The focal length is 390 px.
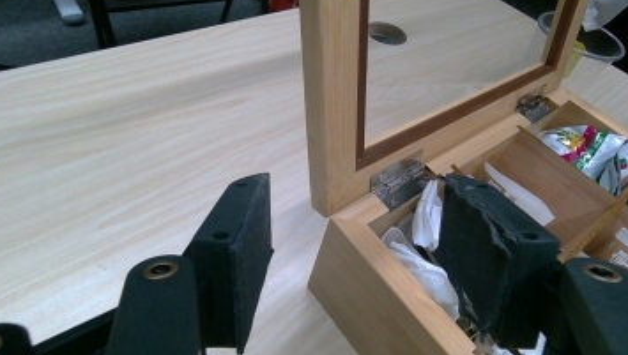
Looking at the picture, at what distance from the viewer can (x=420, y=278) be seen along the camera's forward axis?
0.532 feet

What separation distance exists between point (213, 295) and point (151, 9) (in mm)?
1701

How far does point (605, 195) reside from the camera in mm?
211

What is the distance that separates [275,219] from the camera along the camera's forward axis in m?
0.257

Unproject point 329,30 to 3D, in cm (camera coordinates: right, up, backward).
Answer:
(0.6, 5.0, -13.1)

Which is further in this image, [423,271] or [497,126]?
[497,126]

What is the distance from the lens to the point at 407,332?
0.517 ft

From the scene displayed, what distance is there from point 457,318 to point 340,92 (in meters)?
0.123

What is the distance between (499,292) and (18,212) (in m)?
0.266

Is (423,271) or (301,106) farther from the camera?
(301,106)

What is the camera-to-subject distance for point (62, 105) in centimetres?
29.5

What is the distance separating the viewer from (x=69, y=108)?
0.293 meters

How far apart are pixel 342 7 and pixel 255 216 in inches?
3.22

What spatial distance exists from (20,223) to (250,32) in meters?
0.269

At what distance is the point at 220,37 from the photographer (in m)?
0.386

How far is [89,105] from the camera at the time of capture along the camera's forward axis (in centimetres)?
29.9

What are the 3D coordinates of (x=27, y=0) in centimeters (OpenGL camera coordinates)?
(-104.5, 64.6, -143.9)

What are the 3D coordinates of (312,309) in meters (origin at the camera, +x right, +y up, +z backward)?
(-0.001, -0.077, -0.221)

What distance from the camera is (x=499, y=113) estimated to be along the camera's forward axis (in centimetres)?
24.0

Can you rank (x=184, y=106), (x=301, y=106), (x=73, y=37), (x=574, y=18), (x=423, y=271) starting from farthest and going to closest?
1. (x=73, y=37)
2. (x=301, y=106)
3. (x=184, y=106)
4. (x=574, y=18)
5. (x=423, y=271)

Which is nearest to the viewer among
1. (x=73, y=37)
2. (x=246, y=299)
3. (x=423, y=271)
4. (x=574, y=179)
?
(x=246, y=299)

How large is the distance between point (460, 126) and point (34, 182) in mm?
265
